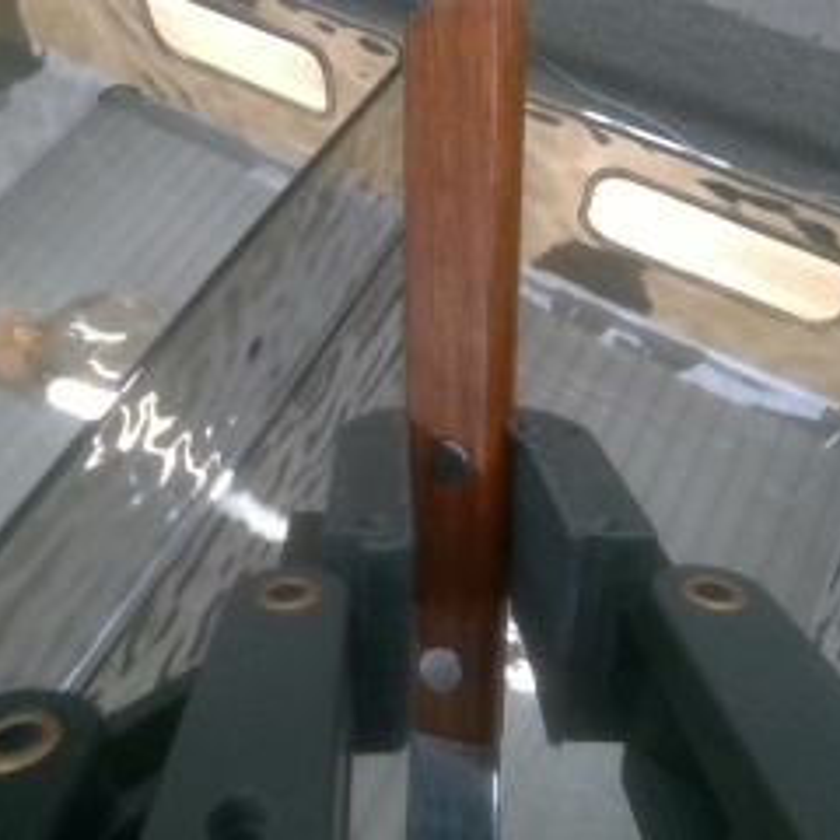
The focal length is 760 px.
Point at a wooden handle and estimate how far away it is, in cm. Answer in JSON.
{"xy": [467, 36], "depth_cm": 8.1}
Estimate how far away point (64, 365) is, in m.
0.271
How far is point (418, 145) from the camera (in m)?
0.085
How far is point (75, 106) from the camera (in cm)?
32.5
